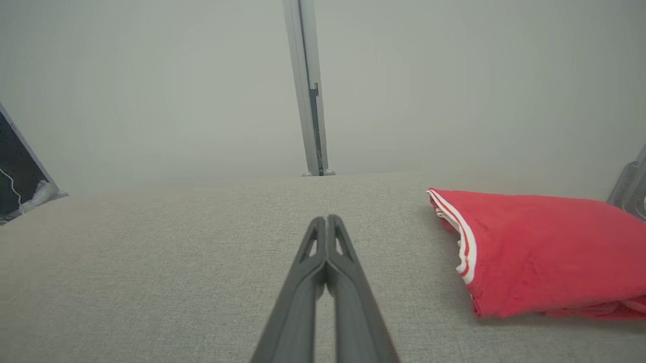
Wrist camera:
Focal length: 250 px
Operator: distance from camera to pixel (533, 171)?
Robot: around 78.0 centimetres
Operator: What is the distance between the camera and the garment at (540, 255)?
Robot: around 21.1 centimetres
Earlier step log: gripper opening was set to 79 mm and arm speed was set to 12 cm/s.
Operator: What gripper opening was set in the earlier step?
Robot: The gripper opening was set to 79 mm.
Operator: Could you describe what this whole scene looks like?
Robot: A grey two-fingered gripper points out over a pale, fabric-like surface, with a folded red cloth with white trim lying on the right. Behind the surface is a plain whitish backdrop with a metal post standing in the middle. A dark area with a thin white cord is visible at the left edge.
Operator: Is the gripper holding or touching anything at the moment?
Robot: No, nothing.
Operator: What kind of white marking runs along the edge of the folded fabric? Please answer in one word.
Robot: Stripes
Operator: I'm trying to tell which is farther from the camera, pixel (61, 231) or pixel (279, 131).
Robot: pixel (279, 131)
